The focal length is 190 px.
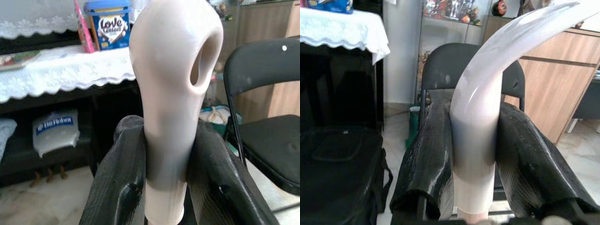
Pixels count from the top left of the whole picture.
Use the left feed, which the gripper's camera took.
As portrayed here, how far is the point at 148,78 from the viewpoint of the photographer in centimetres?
6.1

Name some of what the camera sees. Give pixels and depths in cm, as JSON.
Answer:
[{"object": "broom handle", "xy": [171, 117], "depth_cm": 6.5}]

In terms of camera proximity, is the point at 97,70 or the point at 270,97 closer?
the point at 97,70

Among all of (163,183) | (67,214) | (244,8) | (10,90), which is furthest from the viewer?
(244,8)

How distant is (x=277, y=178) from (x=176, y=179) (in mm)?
672

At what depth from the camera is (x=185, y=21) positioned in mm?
57

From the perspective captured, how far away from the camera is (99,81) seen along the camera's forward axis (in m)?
0.722

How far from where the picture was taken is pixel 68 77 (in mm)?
693

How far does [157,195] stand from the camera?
90 mm

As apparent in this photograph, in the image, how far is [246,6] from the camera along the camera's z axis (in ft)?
3.891

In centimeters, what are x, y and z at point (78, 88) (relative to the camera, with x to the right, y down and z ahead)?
(-28.3, -8.5, 72.4)

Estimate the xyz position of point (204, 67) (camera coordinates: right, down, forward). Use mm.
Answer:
(17, -15, 63)

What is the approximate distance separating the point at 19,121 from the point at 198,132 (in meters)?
0.967

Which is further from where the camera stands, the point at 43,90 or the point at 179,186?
the point at 43,90

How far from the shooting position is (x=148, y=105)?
0.067m

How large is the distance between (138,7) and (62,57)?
42.3 cm

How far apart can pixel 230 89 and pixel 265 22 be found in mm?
650

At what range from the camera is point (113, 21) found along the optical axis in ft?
2.374
